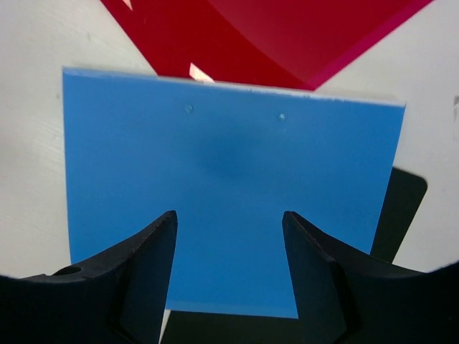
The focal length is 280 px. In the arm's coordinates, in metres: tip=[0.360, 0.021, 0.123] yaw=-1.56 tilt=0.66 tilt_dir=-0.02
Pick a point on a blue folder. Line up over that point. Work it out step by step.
Blue folder: at (232, 157)
Where the gripper would land: (227, 175)
Error right in the picture ~ 0.004 m
Error up in the picture ~ 0.018 m
Picture right, in the arm's axes = (cos(yaw), sin(yaw)) = (cos(-1.56), sin(-1.56)) = (0.011, -1.000)
Picture up, in the arm's axes = (-sin(yaw), cos(yaw)) = (1.000, 0.011)
Move = error right * picture right + error up * picture up = 0.004 * (0.011, -1.000) + 0.018 * (1.000, 0.011) = (0.018, -0.004) m
Goal = tip + move = (0.360, 0.021) + (0.018, -0.004) = (0.378, 0.017) m
Distance to move = sqrt(0.018**2 + (-0.004)**2) = 0.018 m
Already lined up (within 0.02 m)? 0.018 < 0.02, so yes
